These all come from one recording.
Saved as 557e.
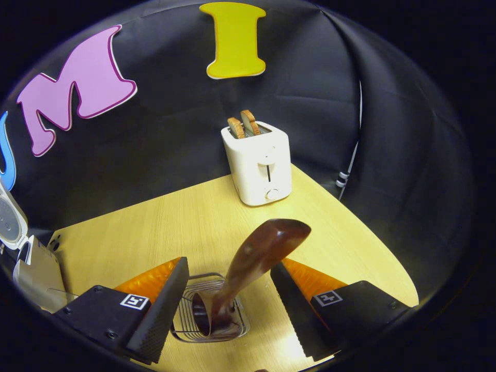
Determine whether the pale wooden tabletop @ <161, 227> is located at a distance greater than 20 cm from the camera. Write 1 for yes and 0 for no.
1
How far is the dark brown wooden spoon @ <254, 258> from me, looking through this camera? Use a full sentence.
The image puts the dark brown wooden spoon @ <254, 258> at a depth of 8.6 cm.
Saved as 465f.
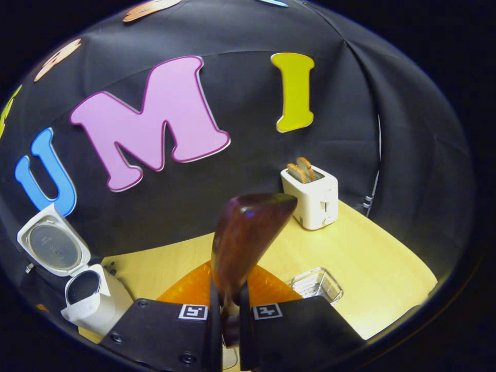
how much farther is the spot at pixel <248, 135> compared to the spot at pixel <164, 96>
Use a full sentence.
The front-to-back separation from the spot at pixel <164, 96> back to the spot at pixel <248, 135> is 15.2 cm.
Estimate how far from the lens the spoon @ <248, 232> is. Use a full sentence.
The distance from the camera to the spoon @ <248, 232> is 6.3 cm.
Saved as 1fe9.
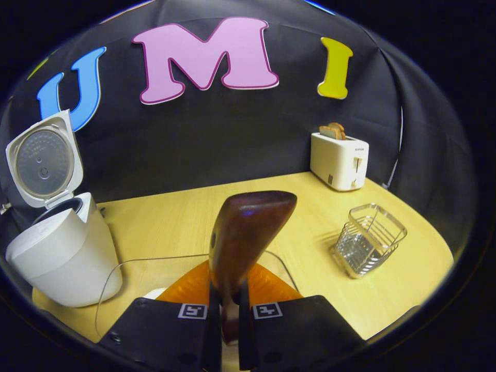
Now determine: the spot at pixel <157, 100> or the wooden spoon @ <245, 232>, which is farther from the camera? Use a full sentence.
Between the wooden spoon @ <245, 232> and the spot at pixel <157, 100>, the one that lies farther from the camera is the spot at pixel <157, 100>.
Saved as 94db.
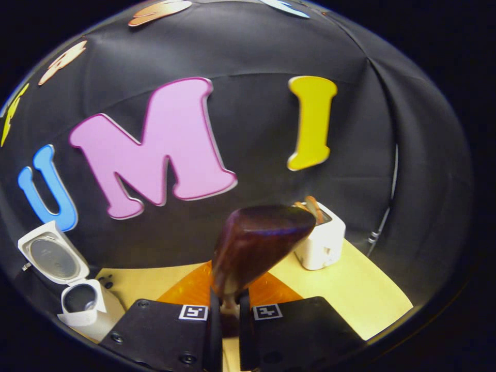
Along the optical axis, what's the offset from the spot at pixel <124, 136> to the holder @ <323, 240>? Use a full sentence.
The depth of the holder @ <323, 240> exceeds that of the spot at pixel <124, 136> by 12.1 cm.
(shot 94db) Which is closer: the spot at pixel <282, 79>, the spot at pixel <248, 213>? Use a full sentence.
Comparing how far the spot at pixel <282, 79> and the spot at pixel <248, 213> are from the camera, the nearer is the spot at pixel <248, 213>.
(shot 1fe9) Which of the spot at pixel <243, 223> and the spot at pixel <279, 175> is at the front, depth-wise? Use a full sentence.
The nearer to the camera, of the spot at pixel <243, 223> and the spot at pixel <279, 175>, is the spot at pixel <243, 223>.
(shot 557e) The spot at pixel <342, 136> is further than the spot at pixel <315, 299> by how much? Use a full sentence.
Along the viewing axis, the spot at pixel <342, 136> lies beyond the spot at pixel <315, 299> by 42.0 cm.
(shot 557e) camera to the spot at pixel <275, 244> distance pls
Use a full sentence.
The spot at pixel <275, 244> has a depth from the camera of 8.1 cm.
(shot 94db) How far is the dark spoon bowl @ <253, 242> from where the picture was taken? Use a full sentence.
The camera is separated from the dark spoon bowl @ <253, 242> by 5.7 cm.
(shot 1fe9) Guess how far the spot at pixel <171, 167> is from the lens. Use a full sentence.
From the lens, the spot at pixel <171, 167> is about 45.1 cm away.
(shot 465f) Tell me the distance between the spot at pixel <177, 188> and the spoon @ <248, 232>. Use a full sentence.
The distance from the spot at pixel <177, 188> to the spoon @ <248, 232> is 41.5 cm.
